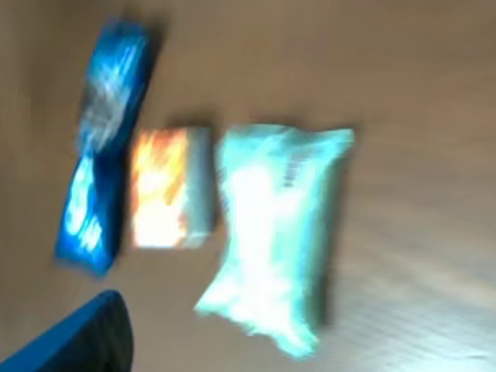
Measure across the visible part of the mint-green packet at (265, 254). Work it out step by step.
True span ≈ 12.3 cm
Edges: (252, 334), (288, 128)
Span in the image = √((288 − 252)² + (334 − 128)²) = 209 px
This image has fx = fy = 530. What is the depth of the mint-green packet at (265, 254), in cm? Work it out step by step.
Depth = focal length × true span / span in the image = 530 × 12.3 / 209 = 31.2 cm
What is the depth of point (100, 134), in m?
0.390
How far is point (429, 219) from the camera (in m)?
0.283
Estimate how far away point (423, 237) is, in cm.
28.5
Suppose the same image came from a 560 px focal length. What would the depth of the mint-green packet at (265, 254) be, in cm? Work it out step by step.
Depth = focal length × true span / span in the image = 560 × 12.3 / 209 = 33.0 cm
